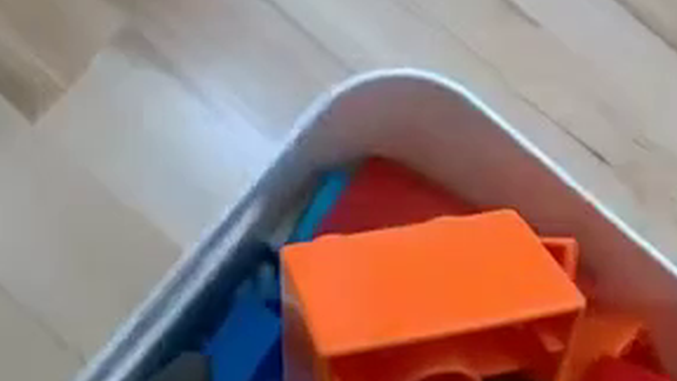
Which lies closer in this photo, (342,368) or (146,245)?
(342,368)

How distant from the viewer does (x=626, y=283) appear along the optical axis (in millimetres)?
175

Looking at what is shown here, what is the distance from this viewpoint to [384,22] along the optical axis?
254 millimetres

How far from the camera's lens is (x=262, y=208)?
6.93 inches

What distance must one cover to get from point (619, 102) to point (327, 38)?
0.097 metres

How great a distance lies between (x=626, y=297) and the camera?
7.09 inches

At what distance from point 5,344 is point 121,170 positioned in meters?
0.063

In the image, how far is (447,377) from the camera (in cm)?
9.3

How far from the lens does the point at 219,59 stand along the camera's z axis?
0.244m

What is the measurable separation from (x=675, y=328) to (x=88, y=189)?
164mm

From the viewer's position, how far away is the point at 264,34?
24.8cm

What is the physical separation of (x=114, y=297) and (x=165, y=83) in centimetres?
6.9

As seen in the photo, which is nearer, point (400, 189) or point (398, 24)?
point (400, 189)

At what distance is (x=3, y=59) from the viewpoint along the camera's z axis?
235 millimetres

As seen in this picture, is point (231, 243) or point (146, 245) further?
point (146, 245)

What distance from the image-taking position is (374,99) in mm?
172

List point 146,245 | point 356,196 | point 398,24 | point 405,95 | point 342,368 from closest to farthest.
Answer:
point 342,368
point 405,95
point 356,196
point 146,245
point 398,24

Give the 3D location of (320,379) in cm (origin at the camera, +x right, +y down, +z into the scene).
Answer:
(-0.2, 2.2, 8.6)

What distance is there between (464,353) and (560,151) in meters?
0.175

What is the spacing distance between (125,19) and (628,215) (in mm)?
171

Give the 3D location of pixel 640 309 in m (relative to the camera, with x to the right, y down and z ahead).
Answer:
(0.068, 0.027, 0.180)

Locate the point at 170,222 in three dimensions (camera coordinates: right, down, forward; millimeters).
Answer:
(-52, 10, 232)

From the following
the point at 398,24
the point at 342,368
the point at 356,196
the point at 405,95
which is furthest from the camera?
the point at 398,24
